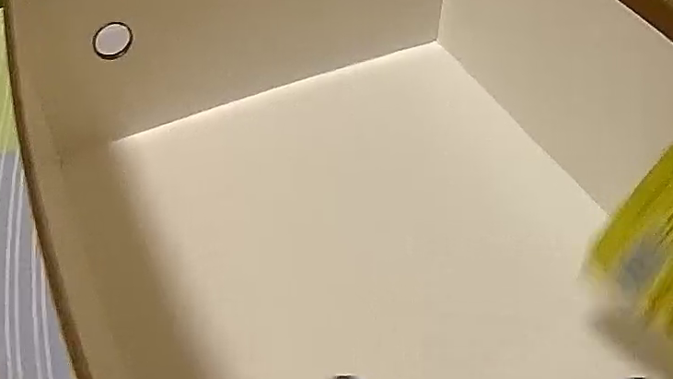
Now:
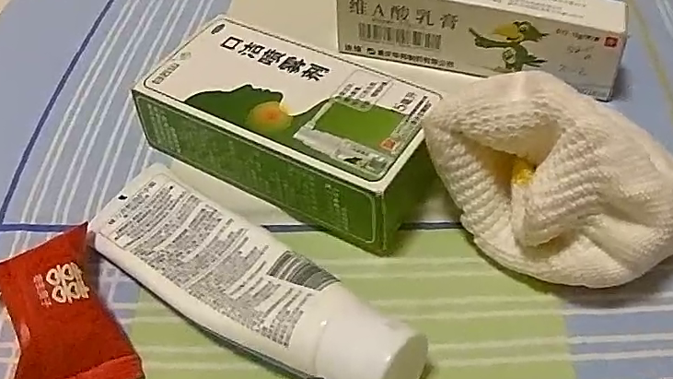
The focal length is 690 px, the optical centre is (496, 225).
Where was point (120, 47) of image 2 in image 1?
out of view
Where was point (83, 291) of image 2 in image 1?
out of view
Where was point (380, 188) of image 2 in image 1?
out of view
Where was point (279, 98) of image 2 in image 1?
out of view
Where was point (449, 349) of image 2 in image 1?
out of view
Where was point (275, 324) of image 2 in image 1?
out of view
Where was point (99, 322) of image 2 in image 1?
out of view
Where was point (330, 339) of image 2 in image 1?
out of view
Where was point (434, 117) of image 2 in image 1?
out of view
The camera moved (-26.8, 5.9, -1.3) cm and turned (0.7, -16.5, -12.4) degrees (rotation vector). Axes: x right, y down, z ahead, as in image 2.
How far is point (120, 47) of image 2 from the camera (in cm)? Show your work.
Match in image 1: out of view, so can't triangulate
Depth by eye: about 29.1 cm
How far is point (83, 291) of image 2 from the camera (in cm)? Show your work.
Match in image 1: out of view, so can't triangulate
Depth by eye: about 18.9 cm
